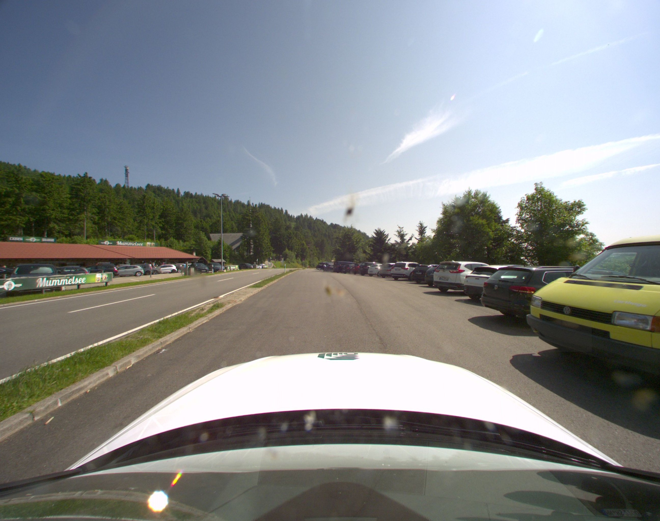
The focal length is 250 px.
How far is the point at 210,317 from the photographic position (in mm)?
6513

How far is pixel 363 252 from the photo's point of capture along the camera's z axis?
165 feet

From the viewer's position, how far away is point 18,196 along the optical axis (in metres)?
59.3

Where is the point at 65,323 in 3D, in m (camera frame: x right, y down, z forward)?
(-6.68, 1.59, 6.13)

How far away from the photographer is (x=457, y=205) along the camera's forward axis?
23.8m

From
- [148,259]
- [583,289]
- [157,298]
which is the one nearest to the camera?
[583,289]

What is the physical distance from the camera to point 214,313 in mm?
6910

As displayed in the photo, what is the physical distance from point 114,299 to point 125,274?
2620 centimetres

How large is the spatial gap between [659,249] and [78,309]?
46.9ft

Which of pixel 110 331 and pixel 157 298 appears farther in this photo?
pixel 157 298

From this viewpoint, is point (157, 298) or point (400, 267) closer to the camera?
point (157, 298)

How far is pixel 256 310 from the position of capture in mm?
7635

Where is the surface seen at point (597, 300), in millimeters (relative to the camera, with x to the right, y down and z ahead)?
(3360, 527, 3159)

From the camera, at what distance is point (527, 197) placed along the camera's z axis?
2178 centimetres

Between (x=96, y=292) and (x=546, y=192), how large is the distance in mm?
31739

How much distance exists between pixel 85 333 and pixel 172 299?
16.6 feet

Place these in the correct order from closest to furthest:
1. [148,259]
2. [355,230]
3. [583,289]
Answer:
[583,289], [355,230], [148,259]

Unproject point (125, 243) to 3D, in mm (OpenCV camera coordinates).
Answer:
(-48276, -3565, 57051)

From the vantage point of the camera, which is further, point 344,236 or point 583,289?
point 344,236

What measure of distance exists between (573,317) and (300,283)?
1556 cm

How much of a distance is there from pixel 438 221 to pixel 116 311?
2728cm

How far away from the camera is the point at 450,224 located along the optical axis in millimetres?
23828

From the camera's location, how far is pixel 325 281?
1884 cm
